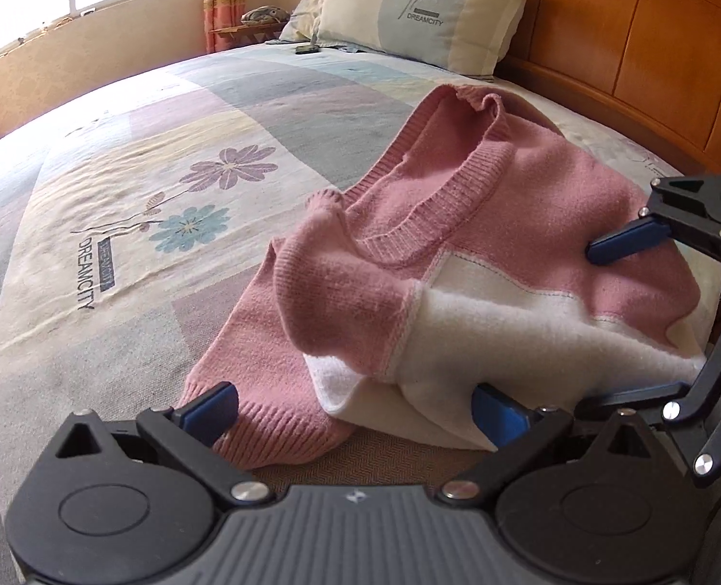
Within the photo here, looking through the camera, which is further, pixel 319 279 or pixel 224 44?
pixel 224 44

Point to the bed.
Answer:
(118, 179)

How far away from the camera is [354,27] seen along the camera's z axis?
2.755 feet

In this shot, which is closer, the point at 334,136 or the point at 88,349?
the point at 88,349

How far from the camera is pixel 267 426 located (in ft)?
0.460

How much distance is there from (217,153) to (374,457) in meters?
0.363

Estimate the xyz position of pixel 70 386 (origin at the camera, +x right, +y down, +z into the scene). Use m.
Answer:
(-0.178, 0.057, 0.163)

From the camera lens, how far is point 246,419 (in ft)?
0.461

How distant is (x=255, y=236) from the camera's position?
26.7 centimetres

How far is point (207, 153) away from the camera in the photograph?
0.370 meters

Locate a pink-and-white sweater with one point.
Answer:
(456, 245)

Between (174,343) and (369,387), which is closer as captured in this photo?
(369,387)

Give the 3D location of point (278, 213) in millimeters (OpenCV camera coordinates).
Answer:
(-67, -65, 288)

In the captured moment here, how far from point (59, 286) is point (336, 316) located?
0.829 feet

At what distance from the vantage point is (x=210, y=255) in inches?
9.88

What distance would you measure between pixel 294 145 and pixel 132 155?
221 mm

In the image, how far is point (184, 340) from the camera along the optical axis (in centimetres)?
19.8

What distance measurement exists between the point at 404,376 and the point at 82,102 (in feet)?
3.886

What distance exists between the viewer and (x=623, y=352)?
116 millimetres
